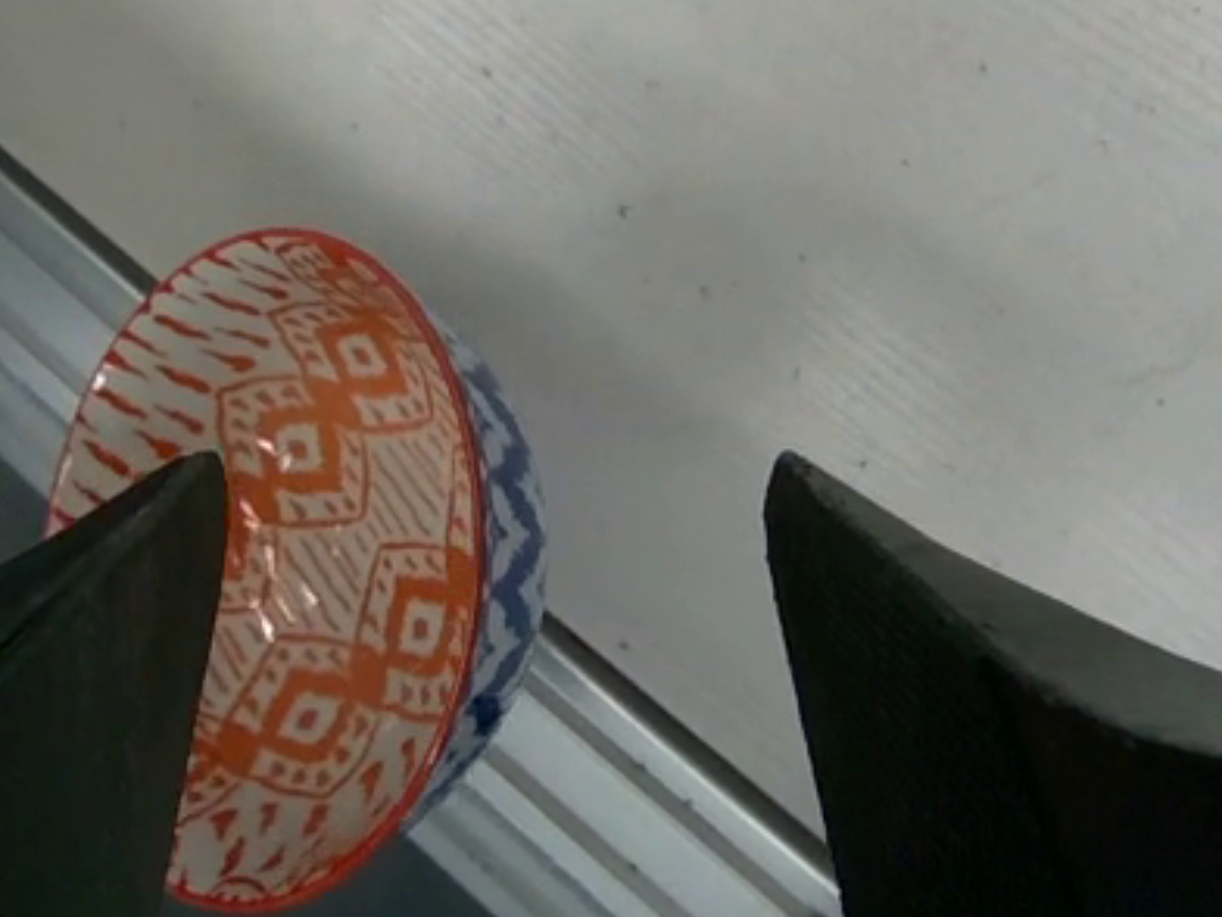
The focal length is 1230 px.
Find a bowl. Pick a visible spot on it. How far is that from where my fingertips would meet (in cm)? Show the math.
Where the fingertips would meet: pixel (487, 435), depth ≈ 14.9 cm
Bowl: pixel (313, 569), depth ≈ 24.7 cm
Forward = object depth - fingertip depth = 24.7 - 14.9 = 9.8 cm
Right of the fingertips ≈ -3.6 cm
Down from the fingertips ≈ 3.9 cm
Straight-line distance = √(forward² + right² + down²) = √(9.8² + (-3.6)² + 3.9²) = 11.1 cm
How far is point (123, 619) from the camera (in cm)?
10.7
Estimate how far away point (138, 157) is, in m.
0.410
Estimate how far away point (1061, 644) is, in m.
0.086
